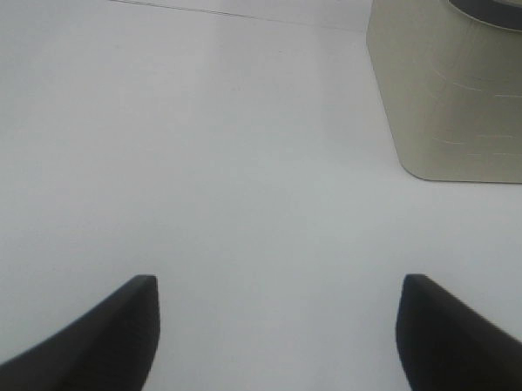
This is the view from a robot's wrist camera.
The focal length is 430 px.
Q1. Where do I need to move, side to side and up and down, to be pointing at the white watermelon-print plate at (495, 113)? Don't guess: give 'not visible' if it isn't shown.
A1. not visible

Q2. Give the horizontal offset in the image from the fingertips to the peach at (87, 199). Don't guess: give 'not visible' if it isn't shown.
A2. not visible

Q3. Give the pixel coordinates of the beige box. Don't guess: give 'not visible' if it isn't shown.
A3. (471, 96)

